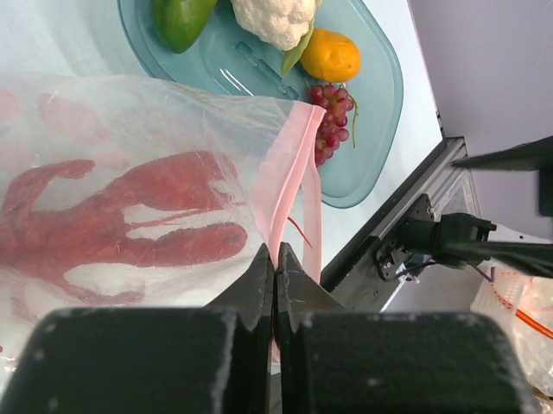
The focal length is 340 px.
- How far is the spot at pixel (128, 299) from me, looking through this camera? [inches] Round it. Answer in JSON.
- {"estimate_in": 13}
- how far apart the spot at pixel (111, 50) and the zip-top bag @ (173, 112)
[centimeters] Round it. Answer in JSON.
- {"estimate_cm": 8}
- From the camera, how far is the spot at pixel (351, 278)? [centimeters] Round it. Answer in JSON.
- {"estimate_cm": 56}
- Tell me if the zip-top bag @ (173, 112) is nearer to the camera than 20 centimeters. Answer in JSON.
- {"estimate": false}
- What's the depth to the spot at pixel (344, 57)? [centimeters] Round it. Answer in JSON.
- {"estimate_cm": 43}
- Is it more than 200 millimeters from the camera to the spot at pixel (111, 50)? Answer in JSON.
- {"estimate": true}
